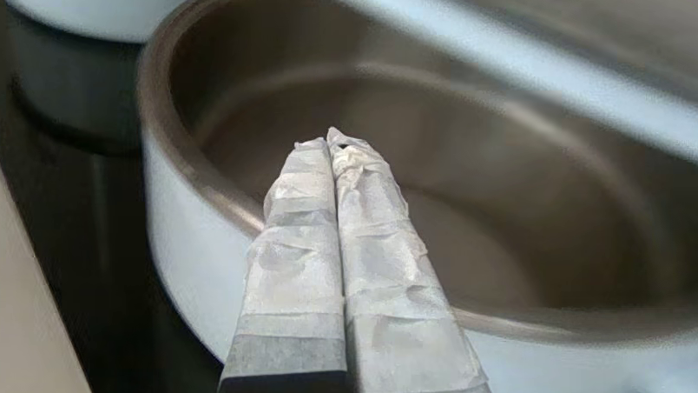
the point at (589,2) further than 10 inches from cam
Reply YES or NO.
YES.
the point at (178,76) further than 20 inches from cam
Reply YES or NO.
NO.
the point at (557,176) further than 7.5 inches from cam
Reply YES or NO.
YES.
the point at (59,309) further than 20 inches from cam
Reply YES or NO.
NO.
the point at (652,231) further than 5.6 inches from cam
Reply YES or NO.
YES.
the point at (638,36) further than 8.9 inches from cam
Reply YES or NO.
YES.
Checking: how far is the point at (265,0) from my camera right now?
~14.3 inches.
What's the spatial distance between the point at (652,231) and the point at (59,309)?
~12.7 inches.
